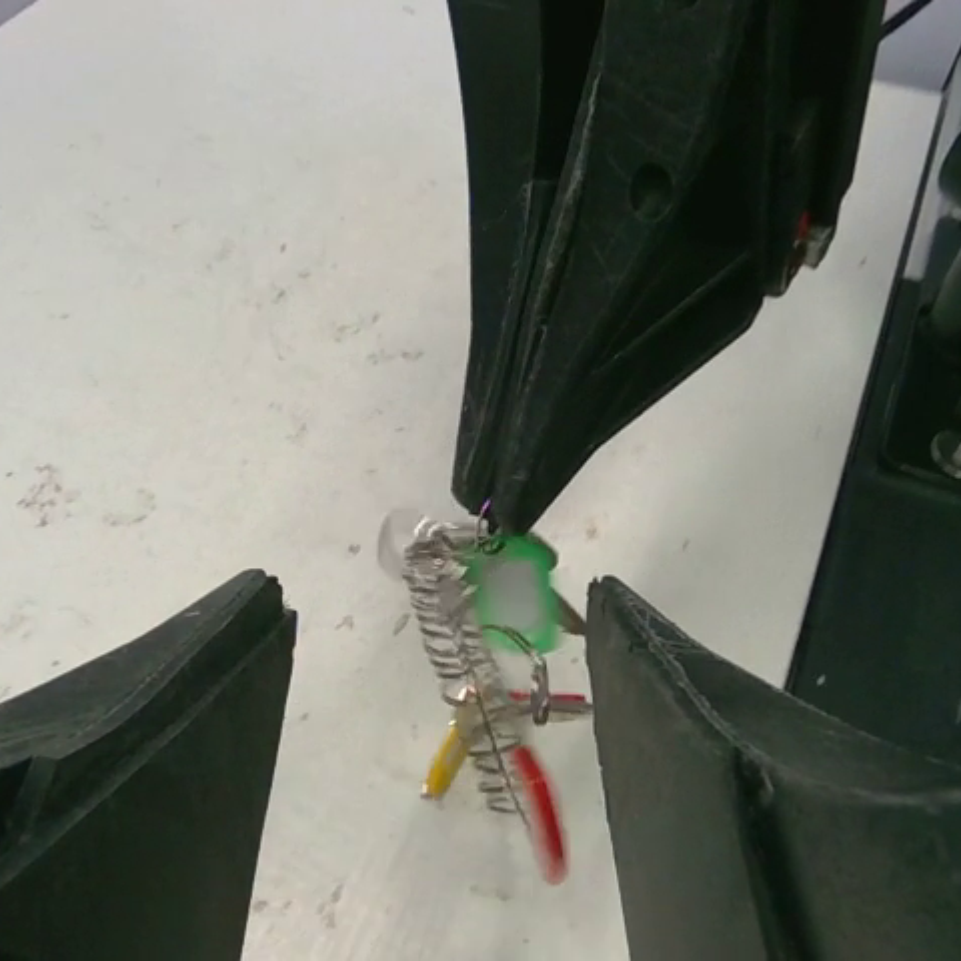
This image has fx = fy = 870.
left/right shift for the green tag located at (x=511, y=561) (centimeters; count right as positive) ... +1.6
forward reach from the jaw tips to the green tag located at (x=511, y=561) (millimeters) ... 31
